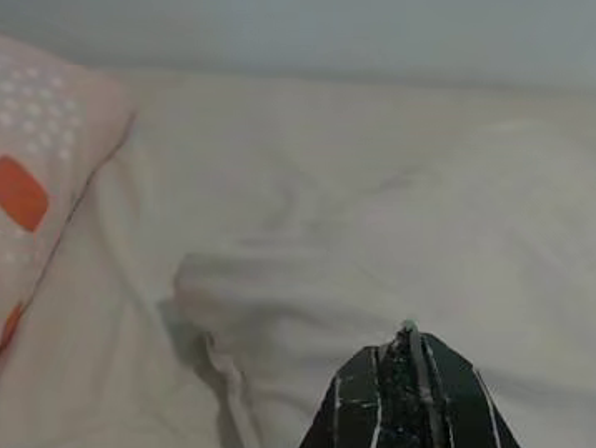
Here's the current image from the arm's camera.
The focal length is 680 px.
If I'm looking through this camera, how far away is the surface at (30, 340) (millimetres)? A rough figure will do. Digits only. 545
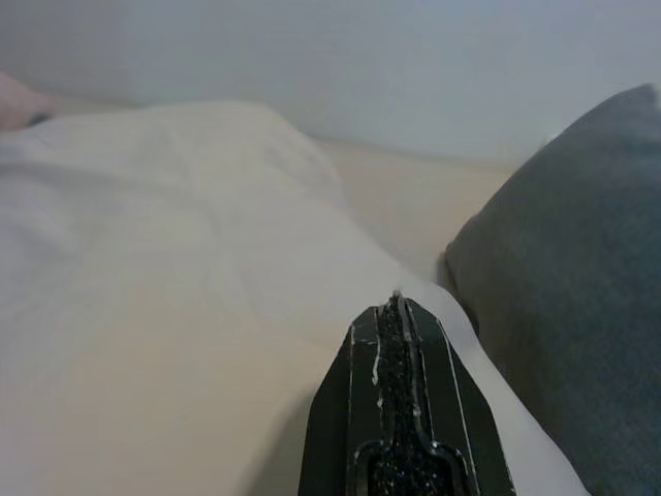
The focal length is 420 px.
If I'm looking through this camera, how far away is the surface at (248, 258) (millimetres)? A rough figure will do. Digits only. 211
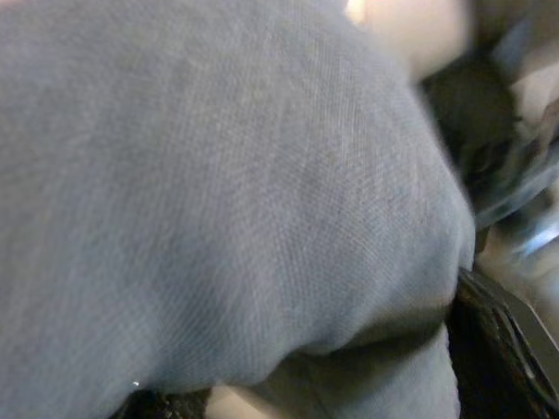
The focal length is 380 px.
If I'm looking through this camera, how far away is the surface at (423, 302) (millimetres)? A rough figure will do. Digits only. 81
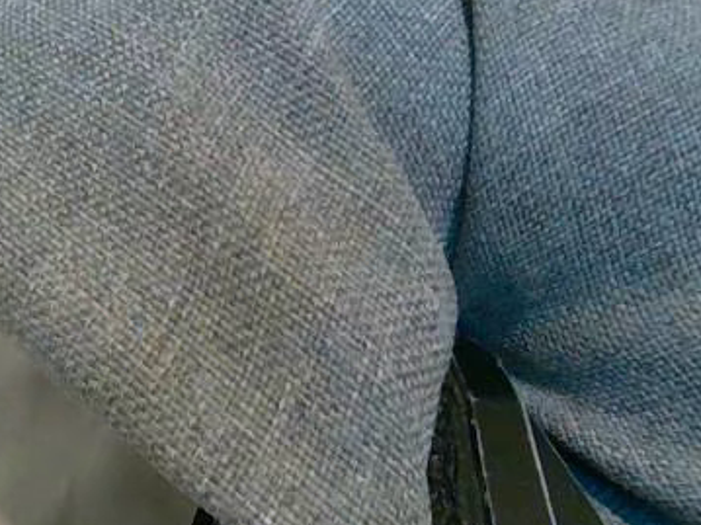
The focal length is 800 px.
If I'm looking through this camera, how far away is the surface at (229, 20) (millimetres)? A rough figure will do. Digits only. 75
